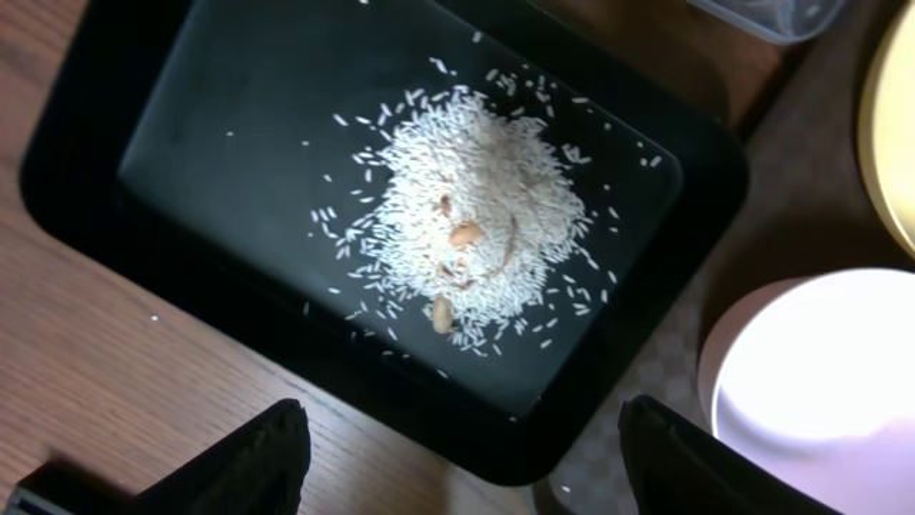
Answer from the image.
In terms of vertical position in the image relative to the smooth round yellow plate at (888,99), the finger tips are further down.
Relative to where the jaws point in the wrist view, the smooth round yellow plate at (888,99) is 45 mm up.
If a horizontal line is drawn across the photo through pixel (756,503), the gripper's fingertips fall above it.
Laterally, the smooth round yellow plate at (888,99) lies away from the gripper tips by 195 mm to the right.
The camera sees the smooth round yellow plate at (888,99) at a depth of 210 mm.
